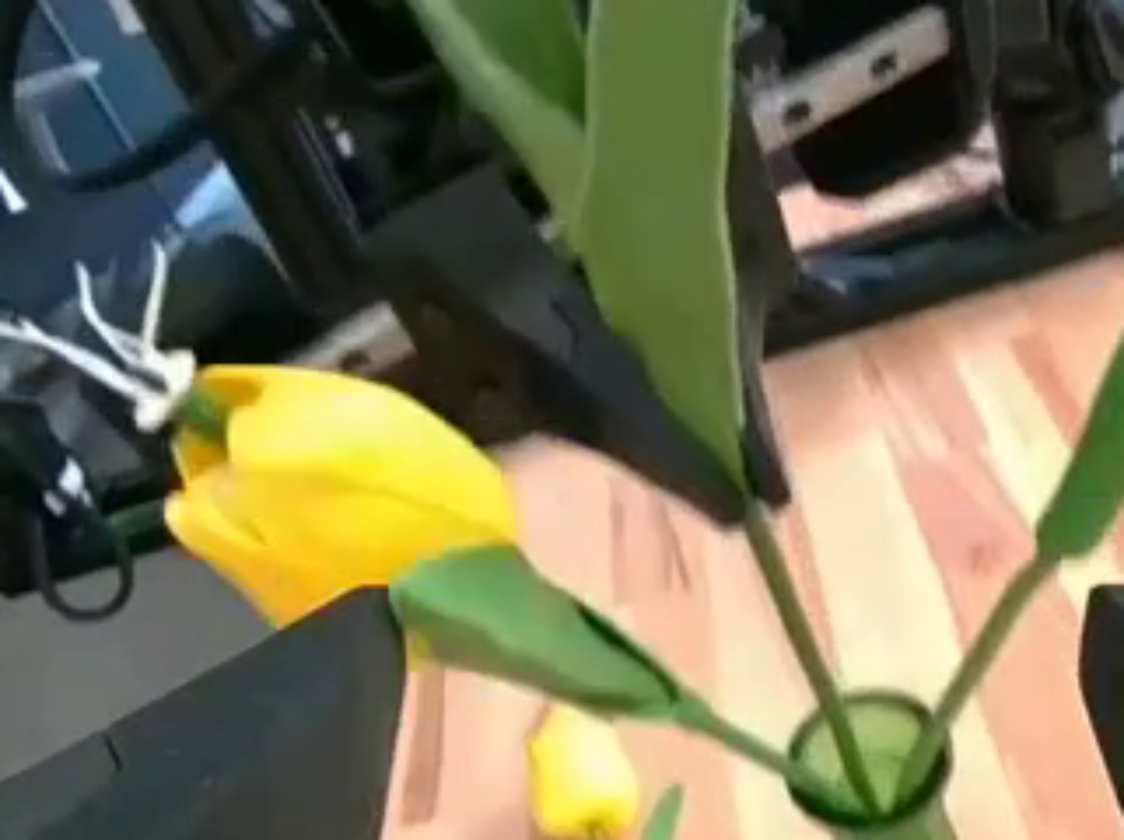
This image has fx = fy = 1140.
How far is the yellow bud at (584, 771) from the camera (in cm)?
40.2
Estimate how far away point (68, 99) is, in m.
2.785
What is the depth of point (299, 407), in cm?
13.0
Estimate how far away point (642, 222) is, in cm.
14.2
